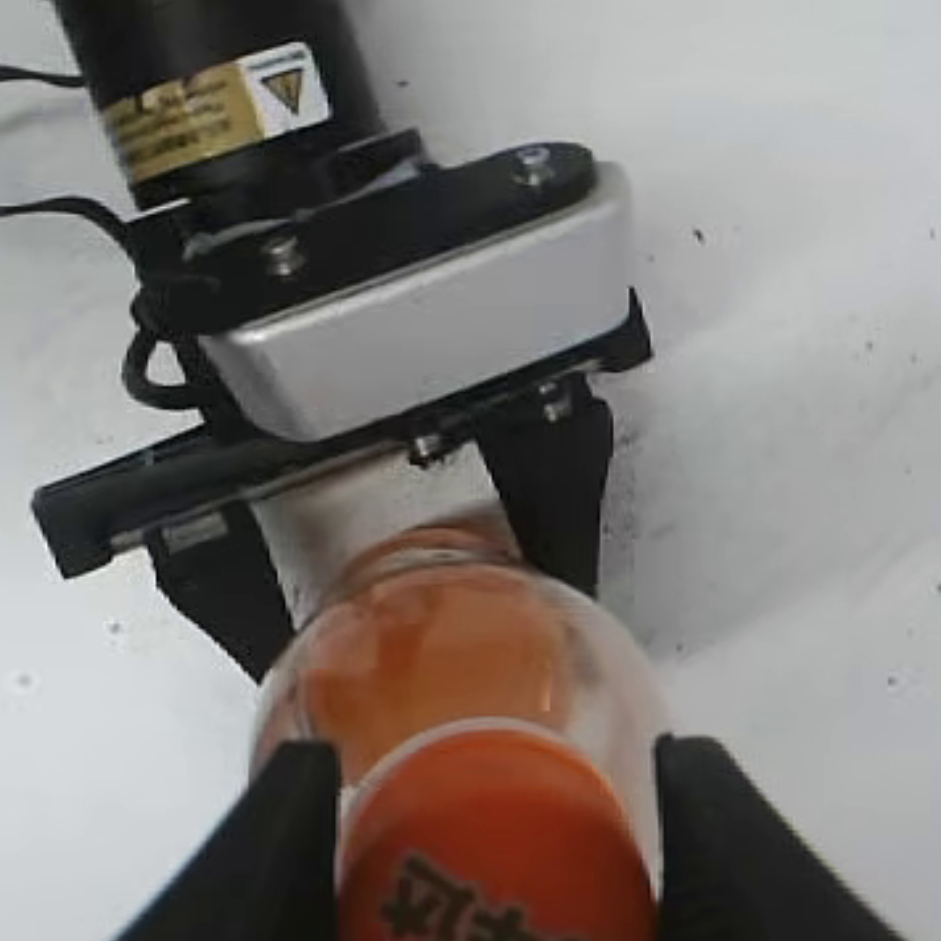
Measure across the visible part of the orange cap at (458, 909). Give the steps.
Actual size ≈ 2.7 cm
Opposite edges: (342, 909), (654, 909)
Size in the image = 654 - 342 = 312 px
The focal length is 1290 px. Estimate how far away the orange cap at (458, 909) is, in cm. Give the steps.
Depth = focal length × actual size / size in the image = 1290 × 2.7 / 312 = 11.2 cm
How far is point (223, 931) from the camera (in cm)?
8.6
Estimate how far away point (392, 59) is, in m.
0.344
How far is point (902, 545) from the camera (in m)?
0.357
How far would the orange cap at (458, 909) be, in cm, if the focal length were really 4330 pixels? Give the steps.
Depth = focal length × actual size / size in the image = 4330 × 2.7 / 312 = 37.5 cm
